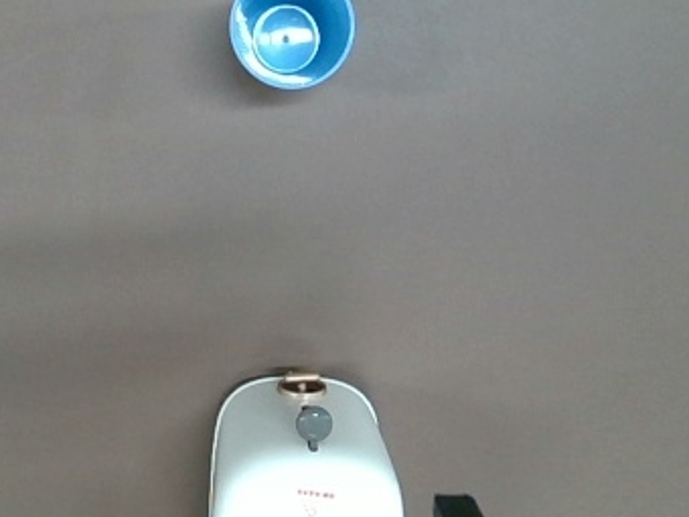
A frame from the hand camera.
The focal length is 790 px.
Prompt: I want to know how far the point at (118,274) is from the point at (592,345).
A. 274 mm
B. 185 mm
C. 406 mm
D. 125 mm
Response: C

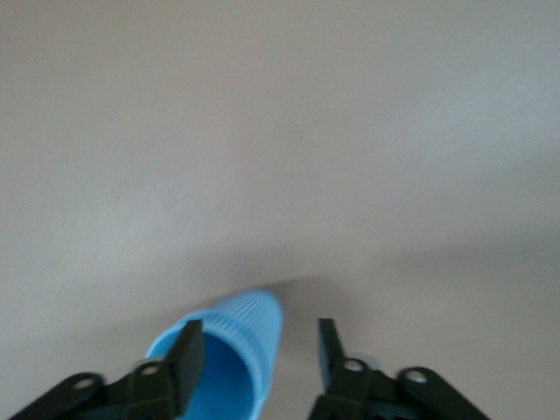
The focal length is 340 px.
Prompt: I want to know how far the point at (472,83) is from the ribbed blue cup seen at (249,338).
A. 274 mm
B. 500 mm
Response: A

